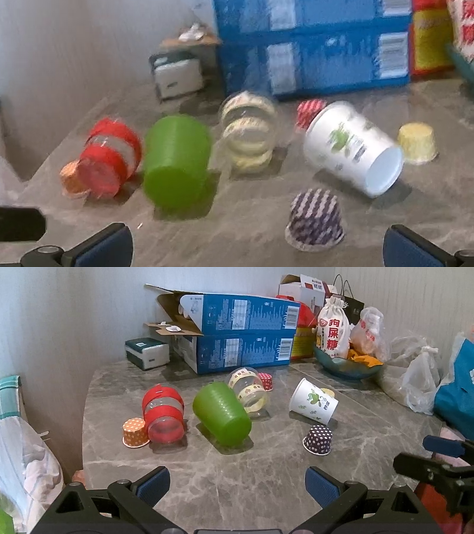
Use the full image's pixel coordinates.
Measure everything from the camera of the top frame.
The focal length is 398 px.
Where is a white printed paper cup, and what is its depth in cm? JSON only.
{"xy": [352, 146], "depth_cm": 33.6}
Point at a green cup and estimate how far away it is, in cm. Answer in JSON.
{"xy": [175, 161], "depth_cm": 34.8}
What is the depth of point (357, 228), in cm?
31.0
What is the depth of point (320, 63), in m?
0.58
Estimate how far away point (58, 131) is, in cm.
83.9
